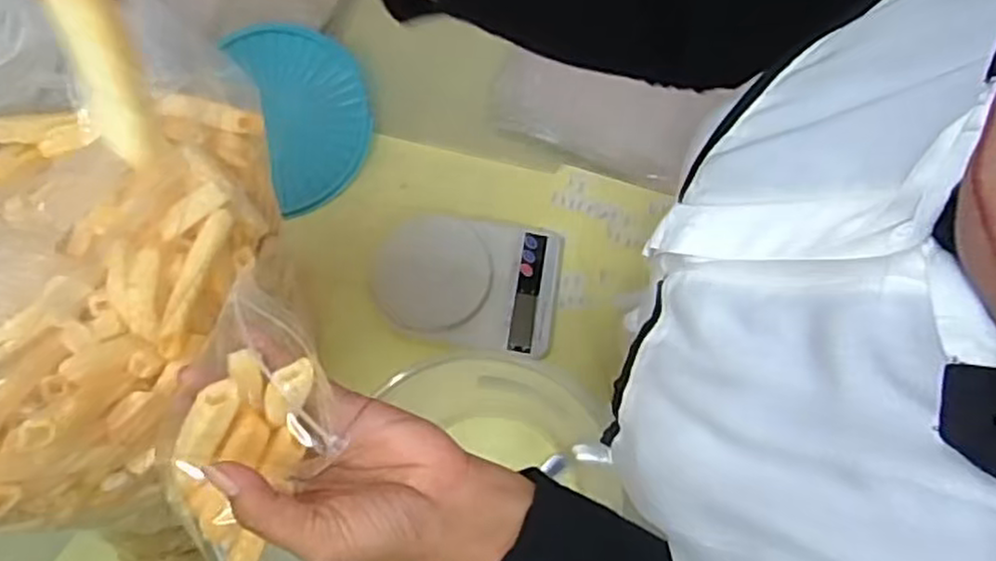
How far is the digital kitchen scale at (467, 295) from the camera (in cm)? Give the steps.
Edges: (372, 268), (556, 298)
Physical size ~ 18.4 cm
Apparent size = sqrt((556 - 372)**2 + (298 - 268)**2) = 186 px
Focal length ~ 720 px
Distance from the camera = focal length * physical size / apparent size = 720 * 18.4 / 186 = 71.2 cm
